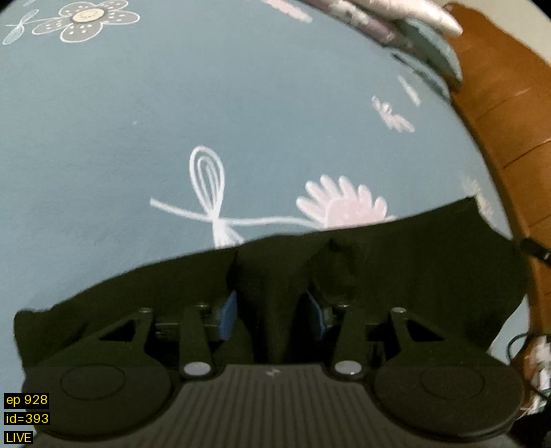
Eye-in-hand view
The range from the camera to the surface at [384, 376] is six centimetres.
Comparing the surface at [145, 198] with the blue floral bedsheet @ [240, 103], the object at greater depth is the blue floral bedsheet @ [240, 103].
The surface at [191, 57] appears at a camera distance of twenty-four centimetres.
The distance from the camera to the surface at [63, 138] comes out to fourteen centimetres.
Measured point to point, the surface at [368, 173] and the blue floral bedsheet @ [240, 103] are seventeen centimetres apart.
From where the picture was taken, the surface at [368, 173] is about twenty-nine centimetres away.
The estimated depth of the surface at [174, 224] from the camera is sixteen centimetres.
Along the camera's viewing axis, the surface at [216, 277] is fifteen centimetres out.
